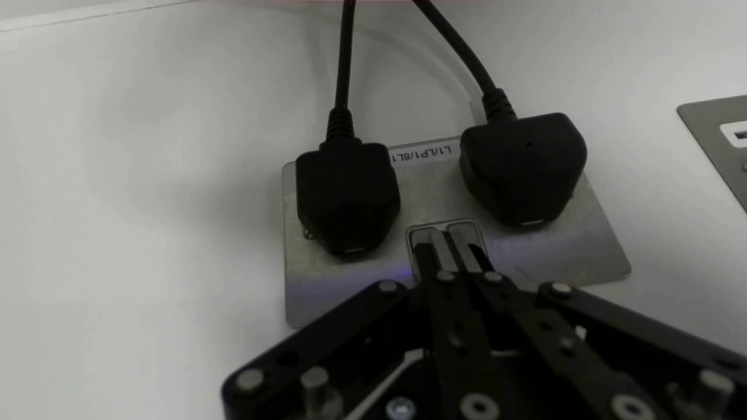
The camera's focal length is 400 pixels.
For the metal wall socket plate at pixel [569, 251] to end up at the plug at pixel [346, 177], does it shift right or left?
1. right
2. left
2
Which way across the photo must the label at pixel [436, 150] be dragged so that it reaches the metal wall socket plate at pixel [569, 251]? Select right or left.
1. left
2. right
2
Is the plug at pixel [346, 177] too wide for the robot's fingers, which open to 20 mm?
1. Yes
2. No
1
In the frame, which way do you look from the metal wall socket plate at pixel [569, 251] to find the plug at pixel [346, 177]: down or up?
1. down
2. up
2
